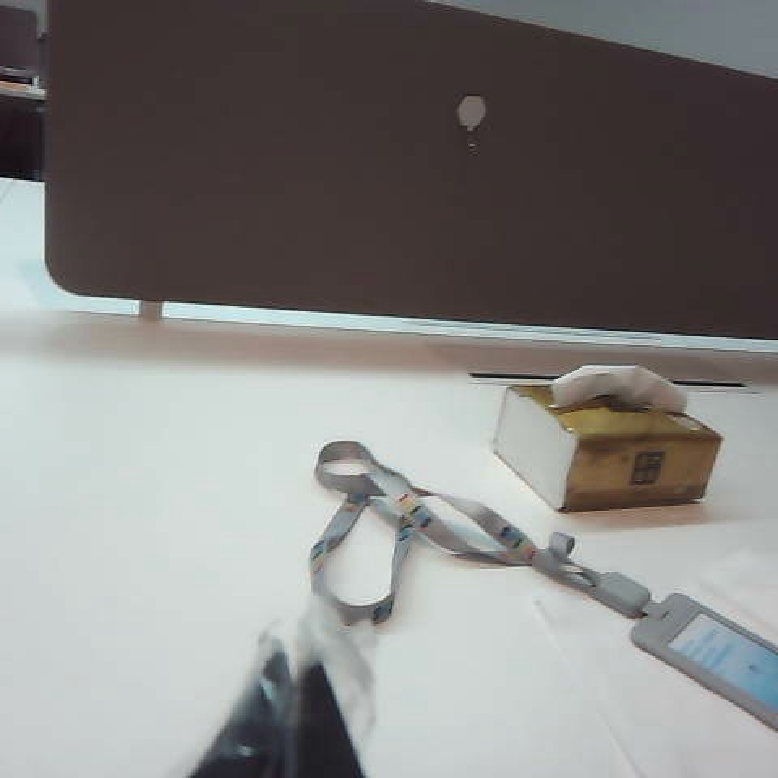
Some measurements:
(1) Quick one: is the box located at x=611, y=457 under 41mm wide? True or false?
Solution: false
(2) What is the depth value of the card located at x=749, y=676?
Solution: Somewhere near 391mm.
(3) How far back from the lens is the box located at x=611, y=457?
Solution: About 529mm from the camera.
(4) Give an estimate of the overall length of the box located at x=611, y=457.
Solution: 168mm or so.
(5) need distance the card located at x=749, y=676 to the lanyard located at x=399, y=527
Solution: approx 208mm
